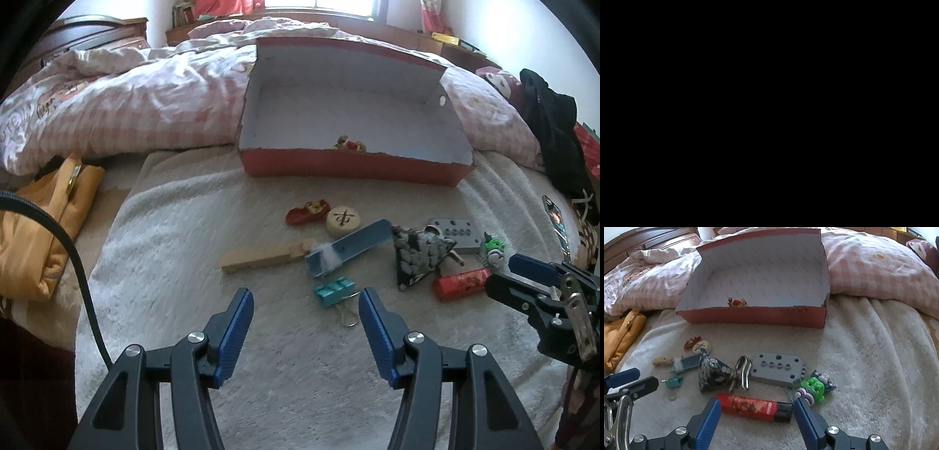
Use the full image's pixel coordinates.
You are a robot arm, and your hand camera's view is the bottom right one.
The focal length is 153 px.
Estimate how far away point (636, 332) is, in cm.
37.4
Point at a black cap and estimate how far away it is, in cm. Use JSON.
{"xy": [783, 412], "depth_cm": 13.8}
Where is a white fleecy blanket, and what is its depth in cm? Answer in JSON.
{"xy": [857, 368], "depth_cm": 16.2}
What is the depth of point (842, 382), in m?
0.156
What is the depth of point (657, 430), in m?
0.157
